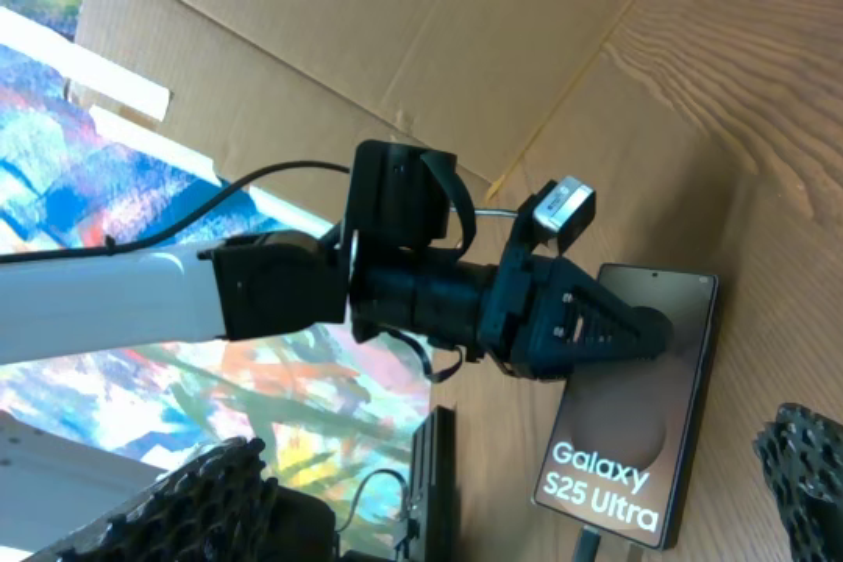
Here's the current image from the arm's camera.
Compute the distance between the fingertips and the phone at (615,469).
A: 9 inches B: 5 inches
A
